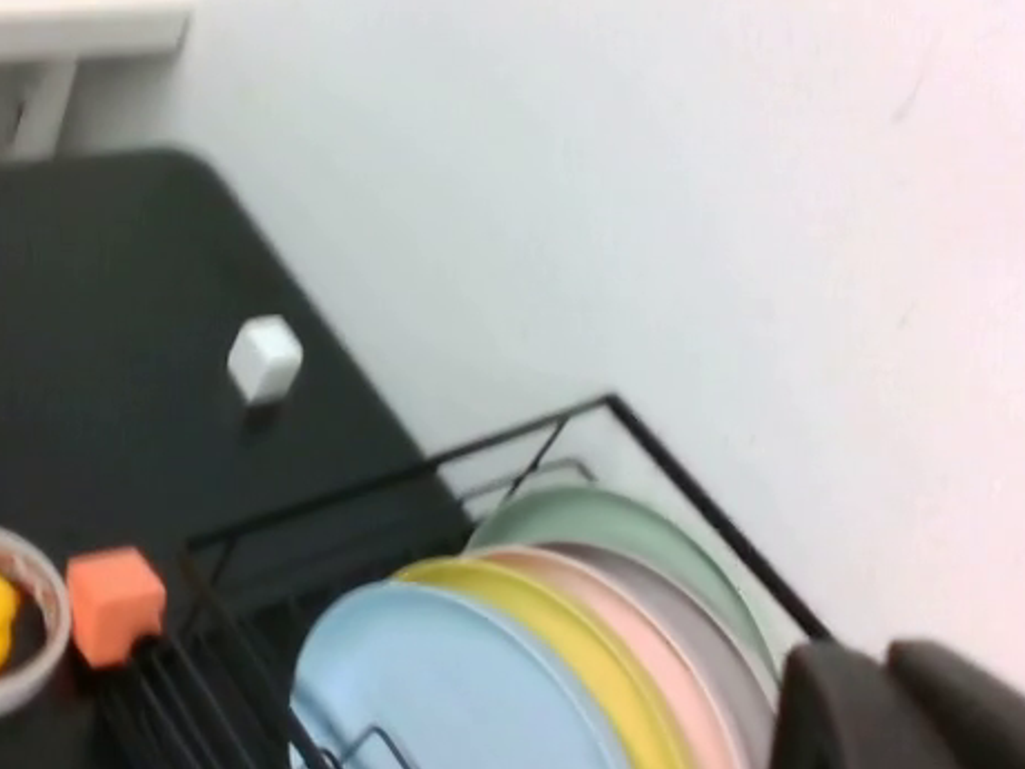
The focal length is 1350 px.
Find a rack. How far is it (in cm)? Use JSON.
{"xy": [203, 727], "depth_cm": 65.3}
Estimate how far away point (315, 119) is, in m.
0.905
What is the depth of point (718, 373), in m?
0.721
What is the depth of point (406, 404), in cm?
90.3
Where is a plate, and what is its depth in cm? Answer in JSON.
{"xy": [515, 752], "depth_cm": 54.3}
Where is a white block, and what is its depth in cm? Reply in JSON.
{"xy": [264, 362], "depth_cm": 80.5}
